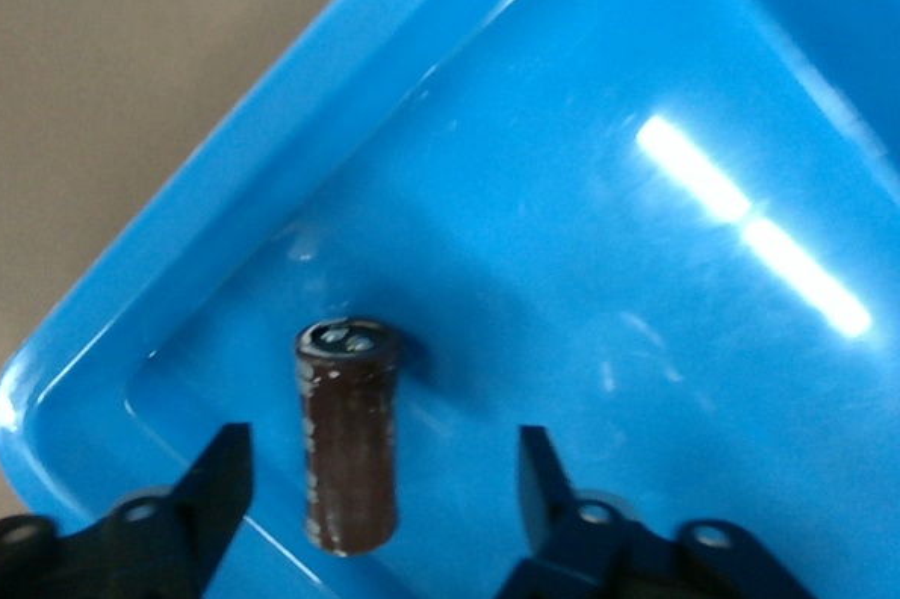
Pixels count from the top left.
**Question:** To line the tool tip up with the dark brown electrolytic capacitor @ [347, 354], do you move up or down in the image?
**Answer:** up

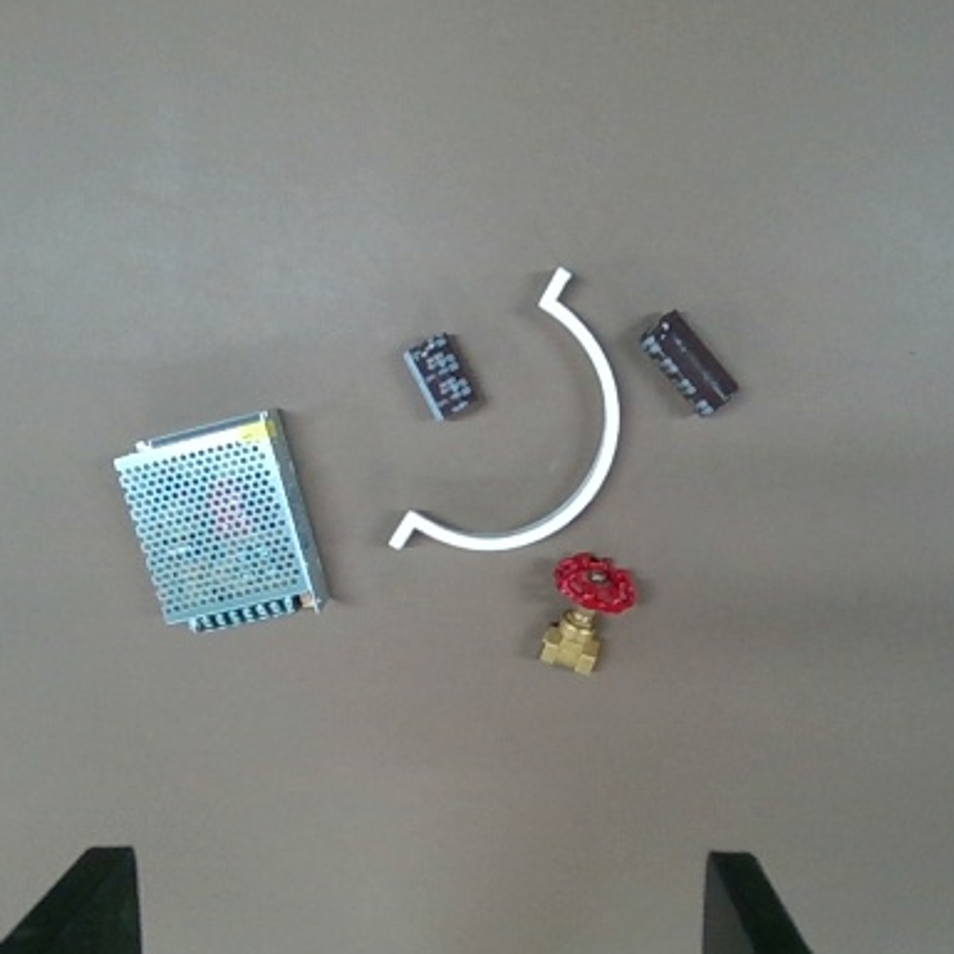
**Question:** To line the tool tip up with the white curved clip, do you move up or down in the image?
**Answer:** up

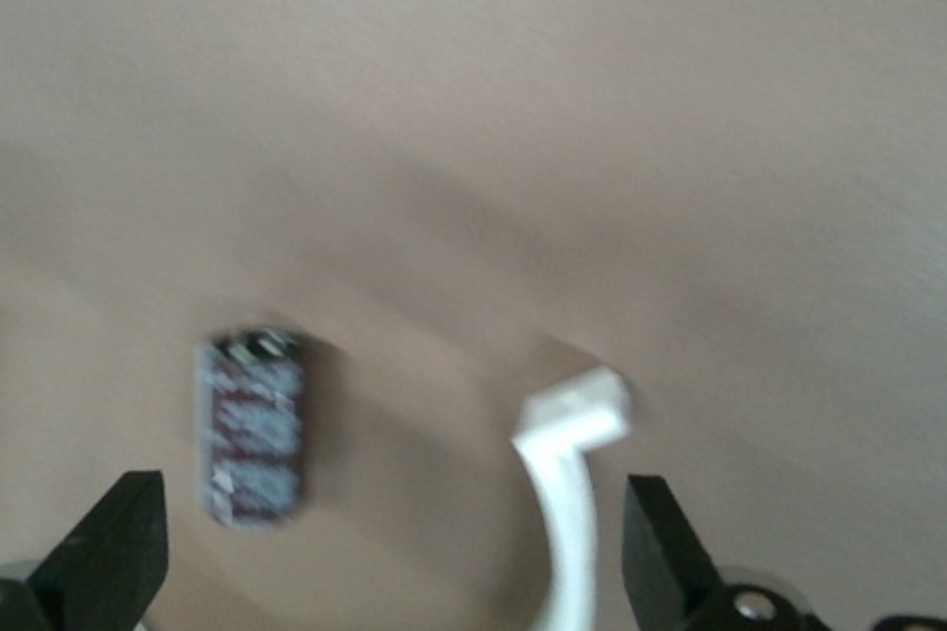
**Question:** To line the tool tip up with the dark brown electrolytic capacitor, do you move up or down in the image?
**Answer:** up

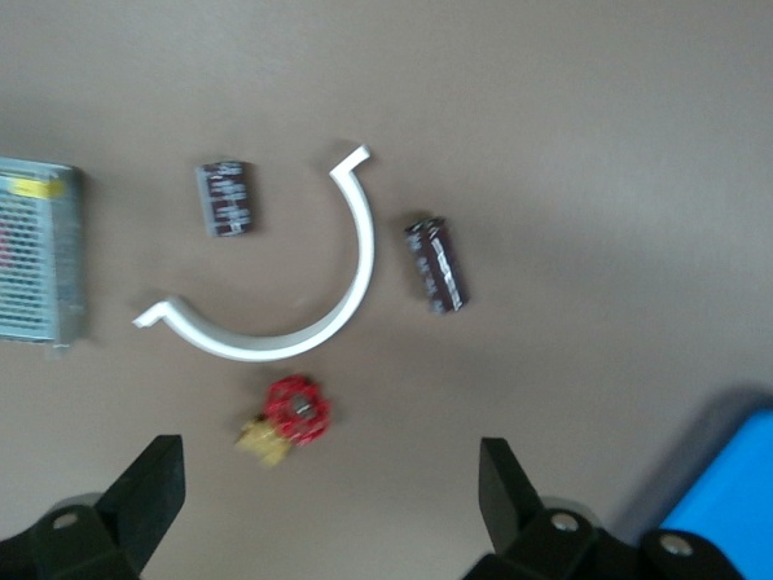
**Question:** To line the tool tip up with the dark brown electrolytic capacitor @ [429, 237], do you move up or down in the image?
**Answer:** up

